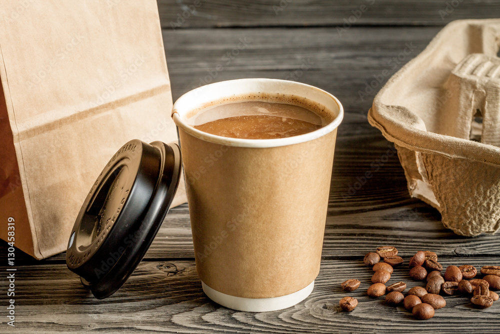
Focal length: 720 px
the white cup rim range from camera = 31.4 cm
the kraft paper cup located at x=256, y=201/the spot at x=64, y=116 farther from lens = The spot at x=64, y=116
3D dist the spot at x=292, y=191 to the kraft paper cup located at x=256, y=201 = 1.7 cm
distance the black plastic lid located at x=123, y=214 to the white cup rim located at x=242, y=142 = 6.6 cm
the black plastic lid camera range = 33.0 cm
lens-to-spot at x=270, y=256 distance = 34.4 cm
line length the spot at x=247, y=285 to the spot at x=270, y=256 = 1.9 cm
camera range to the spot at x=247, y=285 = 35.0 cm
